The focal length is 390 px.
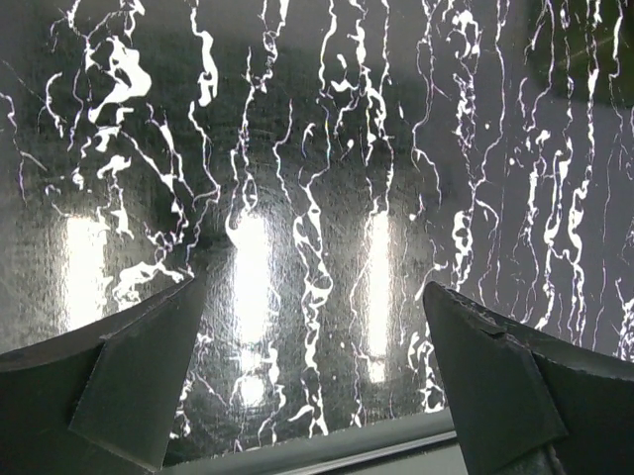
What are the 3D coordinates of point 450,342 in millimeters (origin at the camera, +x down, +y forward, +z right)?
(32, 122, 42)

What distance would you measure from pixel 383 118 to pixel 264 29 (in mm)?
122

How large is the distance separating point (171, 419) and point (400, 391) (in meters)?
0.30

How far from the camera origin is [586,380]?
61 mm

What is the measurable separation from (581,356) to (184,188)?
0.26 metres

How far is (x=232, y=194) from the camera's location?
0.29 meters

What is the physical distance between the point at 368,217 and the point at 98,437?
11.17 inches

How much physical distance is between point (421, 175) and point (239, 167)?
16.9 centimetres

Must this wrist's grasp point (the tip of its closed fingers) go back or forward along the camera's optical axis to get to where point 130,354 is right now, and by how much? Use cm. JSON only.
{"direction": "back", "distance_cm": 5.8}

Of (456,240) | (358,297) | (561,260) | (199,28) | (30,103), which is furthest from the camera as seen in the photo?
(561,260)

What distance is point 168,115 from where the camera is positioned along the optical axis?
273mm

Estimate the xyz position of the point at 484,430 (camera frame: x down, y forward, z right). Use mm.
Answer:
(48, 97, 42)

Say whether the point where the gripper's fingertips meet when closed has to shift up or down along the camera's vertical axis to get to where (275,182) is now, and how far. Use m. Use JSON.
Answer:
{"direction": "up", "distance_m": 0.066}

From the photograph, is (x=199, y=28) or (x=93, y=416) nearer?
(x=93, y=416)

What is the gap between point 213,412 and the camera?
304 millimetres

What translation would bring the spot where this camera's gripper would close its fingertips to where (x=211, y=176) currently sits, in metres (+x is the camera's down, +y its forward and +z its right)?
(-0.068, 0.139, -0.078)

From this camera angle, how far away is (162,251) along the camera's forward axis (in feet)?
0.92

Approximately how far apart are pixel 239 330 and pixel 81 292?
4.49 inches

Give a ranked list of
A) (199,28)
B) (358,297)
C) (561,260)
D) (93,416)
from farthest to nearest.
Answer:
(561,260) > (358,297) > (199,28) > (93,416)

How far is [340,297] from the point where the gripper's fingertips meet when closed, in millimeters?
192

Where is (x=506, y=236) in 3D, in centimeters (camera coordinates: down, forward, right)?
(-0.5, 40.6, 19.9)

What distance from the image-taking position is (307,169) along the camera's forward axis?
0.32 m

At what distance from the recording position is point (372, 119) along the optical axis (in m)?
0.34

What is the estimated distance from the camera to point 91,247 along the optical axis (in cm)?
26.2

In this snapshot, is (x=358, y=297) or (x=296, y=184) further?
(x=358, y=297)

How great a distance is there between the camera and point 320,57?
1.024 feet

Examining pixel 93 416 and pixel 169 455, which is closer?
pixel 93 416
